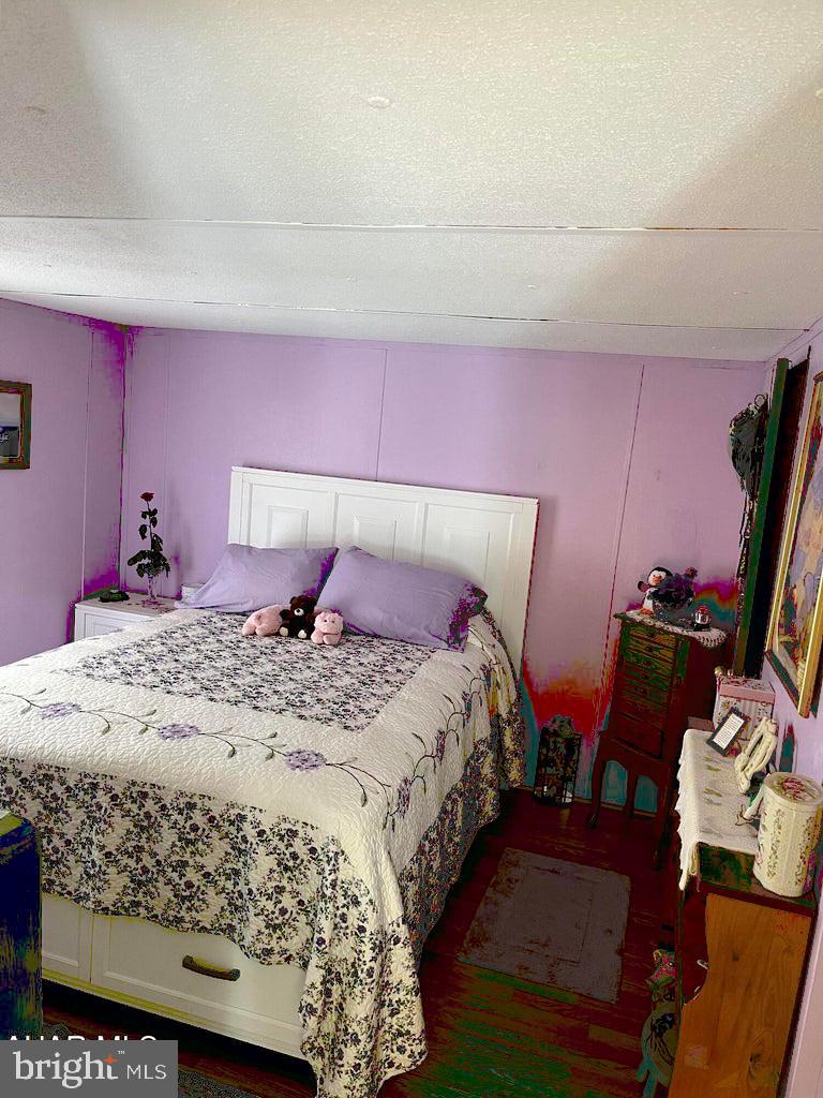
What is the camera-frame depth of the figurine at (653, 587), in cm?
373.2
